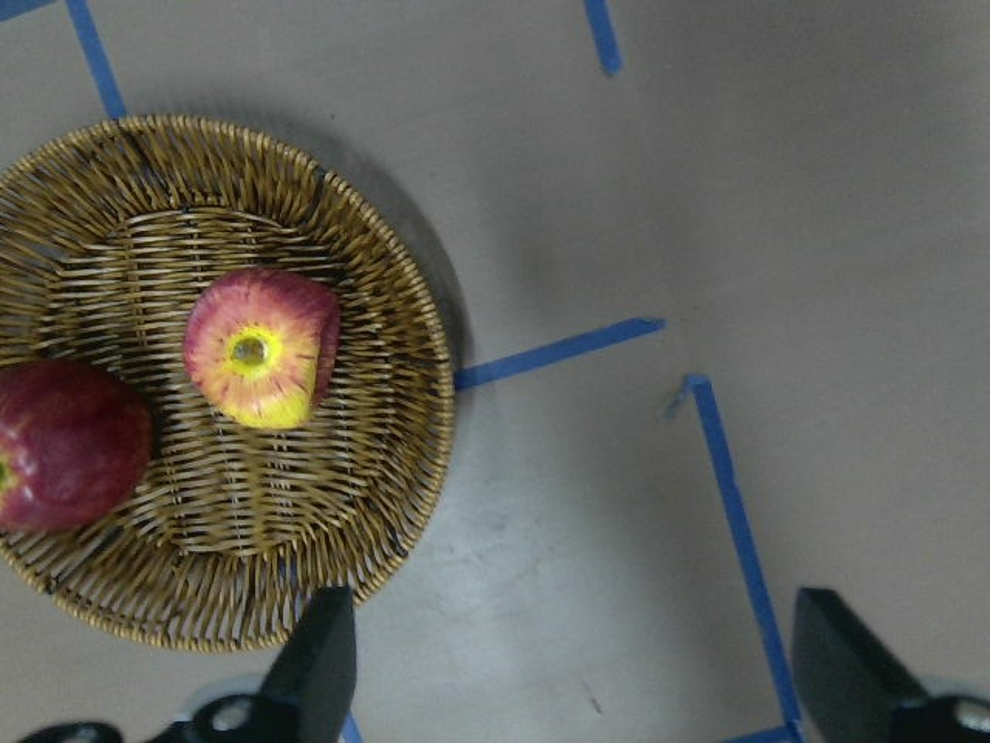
[request] Grasp planning: width of the apple located at (263,328)? Roughly is fine.
[reply] Around 2 in
[request] At what distance from the camera does the basket located at (129,212) appear? Roughly is fine.
[reply] Around 13 in
[request] How far does the camera sit from the apple located at (263,328)? Roughly is fine.
[reply] Around 11 in
[request] How far is the apple located at (263,328) from the basket located at (129,212)? Roughly is fine.
[reply] Around 4 in
